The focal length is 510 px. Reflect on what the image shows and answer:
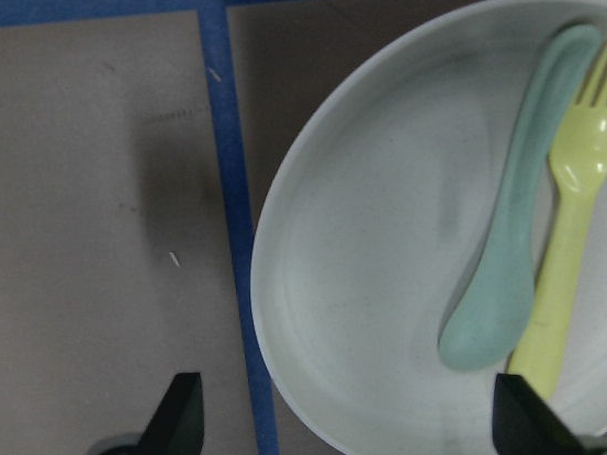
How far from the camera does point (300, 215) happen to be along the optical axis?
0.196 metres

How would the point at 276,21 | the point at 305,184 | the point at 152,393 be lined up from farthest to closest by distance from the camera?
the point at 152,393
the point at 305,184
the point at 276,21

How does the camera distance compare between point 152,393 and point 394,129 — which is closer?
point 394,129

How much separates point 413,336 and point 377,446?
52 millimetres

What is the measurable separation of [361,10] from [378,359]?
14.5 centimetres

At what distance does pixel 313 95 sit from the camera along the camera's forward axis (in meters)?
0.182

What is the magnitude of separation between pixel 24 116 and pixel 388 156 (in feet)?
0.423

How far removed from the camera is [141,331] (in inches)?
8.16

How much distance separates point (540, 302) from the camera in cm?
21.8

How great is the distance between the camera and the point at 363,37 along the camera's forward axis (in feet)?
0.580

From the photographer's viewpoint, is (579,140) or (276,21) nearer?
(276,21)

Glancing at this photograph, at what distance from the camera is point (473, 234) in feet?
0.701

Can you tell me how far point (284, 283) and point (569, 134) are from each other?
0.123 metres

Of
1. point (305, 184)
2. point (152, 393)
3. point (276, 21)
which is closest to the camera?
point (276, 21)

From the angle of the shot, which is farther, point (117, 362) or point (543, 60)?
point (117, 362)

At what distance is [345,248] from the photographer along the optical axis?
20.5 cm

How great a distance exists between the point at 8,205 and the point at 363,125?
13.2 centimetres

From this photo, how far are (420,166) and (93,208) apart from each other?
0.408ft

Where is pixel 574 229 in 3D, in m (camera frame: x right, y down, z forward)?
(0.109, 0.001, 0.206)

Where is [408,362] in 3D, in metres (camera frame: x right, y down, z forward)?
(0.048, 0.061, 0.231)

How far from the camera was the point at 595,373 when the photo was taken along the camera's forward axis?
0.242 meters

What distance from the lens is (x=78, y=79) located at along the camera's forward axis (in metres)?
0.168

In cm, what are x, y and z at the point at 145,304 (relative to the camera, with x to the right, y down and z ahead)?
(-6.3, 3.1, 20.3)
